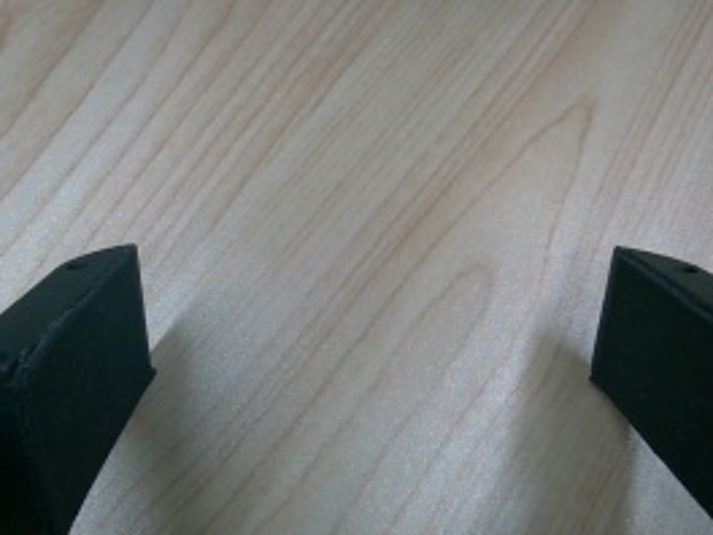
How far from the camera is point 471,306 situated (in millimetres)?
108

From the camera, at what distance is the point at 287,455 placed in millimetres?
94

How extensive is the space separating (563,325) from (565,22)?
79mm

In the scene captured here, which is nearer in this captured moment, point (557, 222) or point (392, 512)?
point (392, 512)

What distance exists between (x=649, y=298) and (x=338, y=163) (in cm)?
6.5

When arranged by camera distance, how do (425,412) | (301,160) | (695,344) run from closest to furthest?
(695,344)
(425,412)
(301,160)

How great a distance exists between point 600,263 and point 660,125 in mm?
39

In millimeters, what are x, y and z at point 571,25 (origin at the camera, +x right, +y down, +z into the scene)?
(51, -58, 143)

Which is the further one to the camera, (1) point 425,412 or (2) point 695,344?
(1) point 425,412

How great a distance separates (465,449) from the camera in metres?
0.096

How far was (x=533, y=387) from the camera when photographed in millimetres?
102

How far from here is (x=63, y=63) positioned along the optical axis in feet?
0.430

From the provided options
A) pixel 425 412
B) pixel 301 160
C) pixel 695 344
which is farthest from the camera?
pixel 301 160

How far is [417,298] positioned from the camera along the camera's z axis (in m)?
0.108

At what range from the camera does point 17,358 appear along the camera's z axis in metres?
0.058

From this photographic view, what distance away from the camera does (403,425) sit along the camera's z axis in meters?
0.098

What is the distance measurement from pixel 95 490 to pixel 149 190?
57mm

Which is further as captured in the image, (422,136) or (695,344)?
(422,136)

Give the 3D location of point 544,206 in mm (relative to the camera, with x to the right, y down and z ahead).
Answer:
(37, -12, 119)

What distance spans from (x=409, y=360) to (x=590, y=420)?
0.104 ft

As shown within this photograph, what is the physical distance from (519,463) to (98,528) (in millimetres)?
67

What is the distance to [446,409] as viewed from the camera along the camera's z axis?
9.9 centimetres

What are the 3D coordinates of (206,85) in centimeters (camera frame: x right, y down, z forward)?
(-3.4, -4.1, 13.0)
